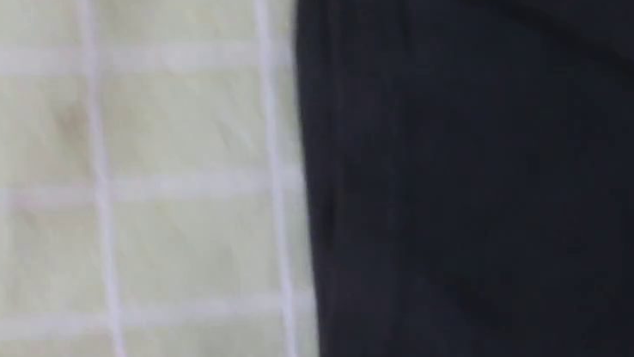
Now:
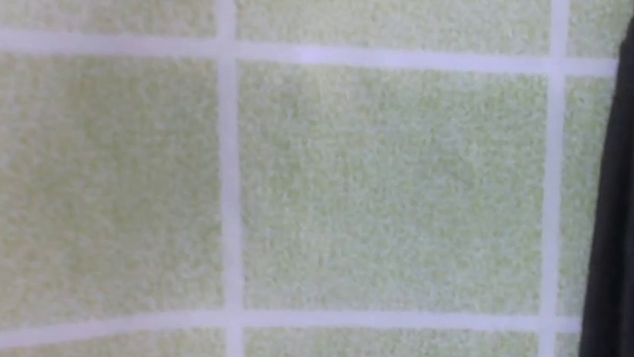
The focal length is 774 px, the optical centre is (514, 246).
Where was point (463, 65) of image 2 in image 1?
out of view
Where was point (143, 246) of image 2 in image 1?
out of view
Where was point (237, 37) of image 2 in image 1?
out of view
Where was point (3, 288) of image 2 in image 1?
out of view
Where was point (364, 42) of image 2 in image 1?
out of view
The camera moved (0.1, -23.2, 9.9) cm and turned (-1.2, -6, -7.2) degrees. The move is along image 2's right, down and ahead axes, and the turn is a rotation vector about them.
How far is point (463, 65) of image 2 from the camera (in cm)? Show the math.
In image 1: out of view, so can't triangulate
Estimated depth ~ 10.8 cm
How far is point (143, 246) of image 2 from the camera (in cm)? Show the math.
In image 1: out of view, so can't triangulate
Estimated depth ~ 11.0 cm
